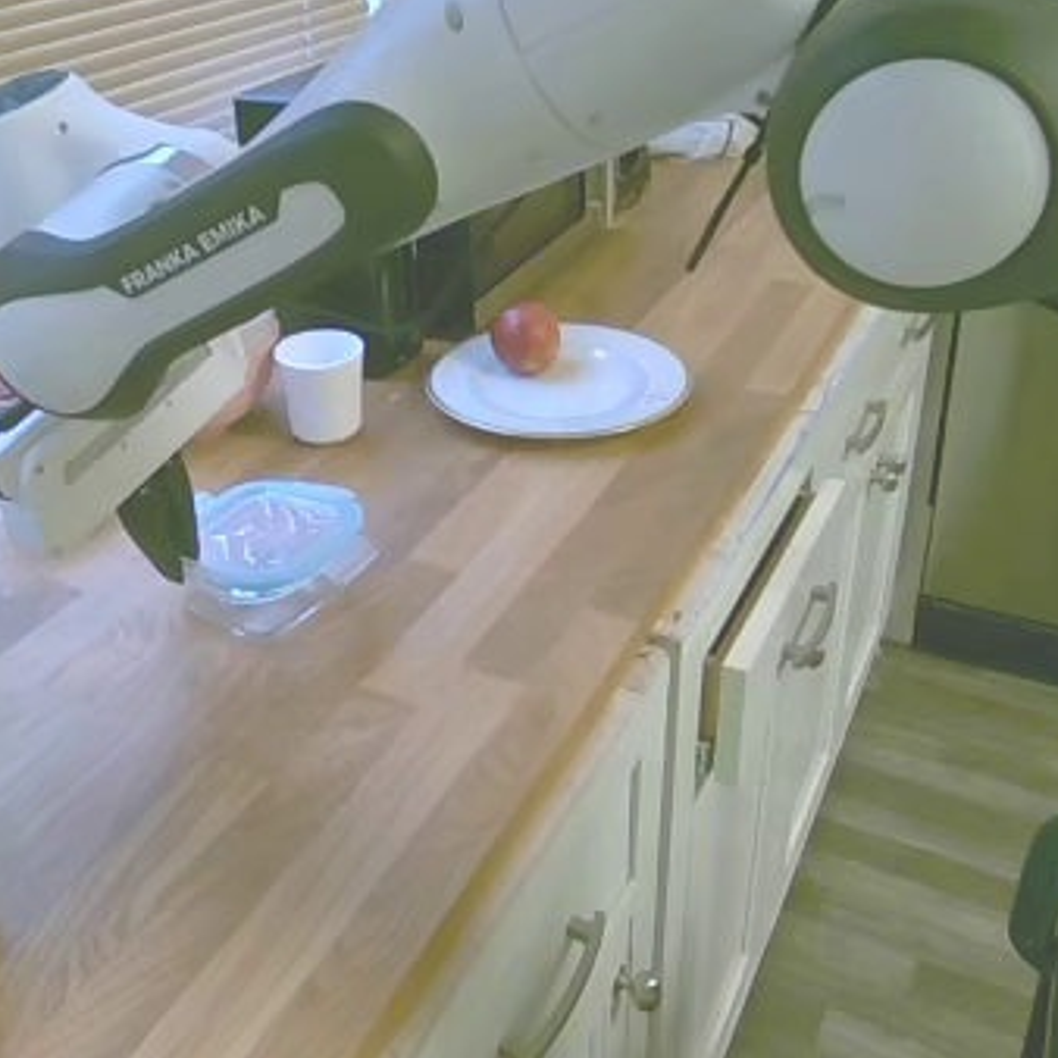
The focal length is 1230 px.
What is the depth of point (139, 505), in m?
0.79
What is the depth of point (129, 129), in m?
0.64
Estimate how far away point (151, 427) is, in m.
0.78
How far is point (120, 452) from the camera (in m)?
0.76
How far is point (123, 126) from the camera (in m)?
0.64
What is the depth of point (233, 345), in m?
0.82
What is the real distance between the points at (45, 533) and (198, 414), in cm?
13.7
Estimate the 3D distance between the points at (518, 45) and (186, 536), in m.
0.48
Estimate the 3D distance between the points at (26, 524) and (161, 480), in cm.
11.1
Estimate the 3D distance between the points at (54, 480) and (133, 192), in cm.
20.1
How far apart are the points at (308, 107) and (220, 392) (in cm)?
36.4
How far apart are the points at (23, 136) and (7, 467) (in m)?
0.19
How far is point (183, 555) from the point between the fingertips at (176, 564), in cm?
1.3
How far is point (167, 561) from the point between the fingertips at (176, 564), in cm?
1.9
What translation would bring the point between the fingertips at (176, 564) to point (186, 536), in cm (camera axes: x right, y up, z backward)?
0.9, 2.1, 1.6
